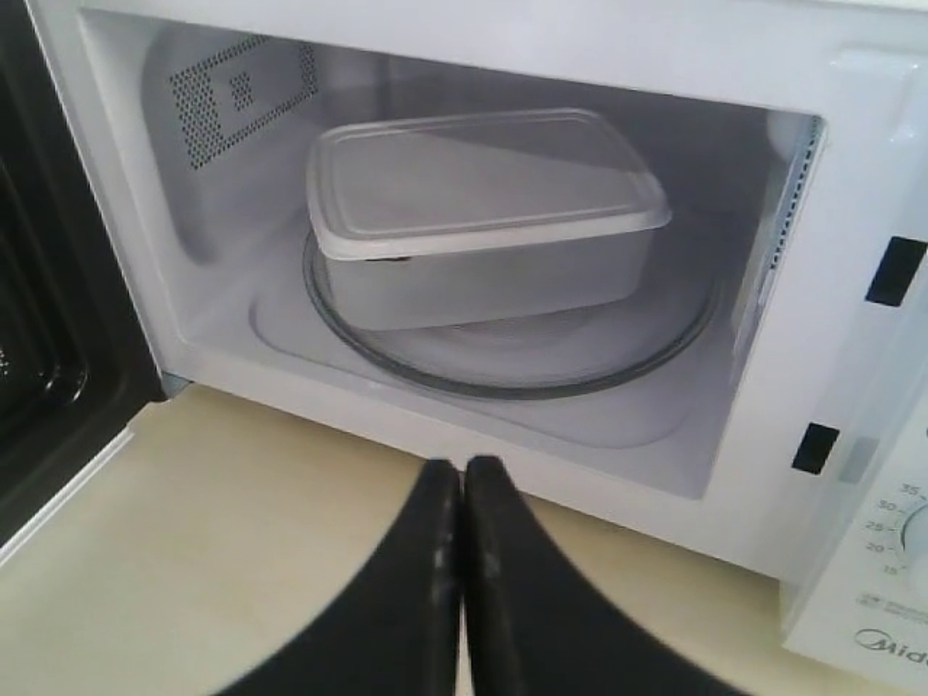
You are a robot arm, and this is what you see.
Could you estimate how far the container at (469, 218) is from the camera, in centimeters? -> Maybe 37.6 cm.
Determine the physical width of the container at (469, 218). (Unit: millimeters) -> Just about 187 mm.
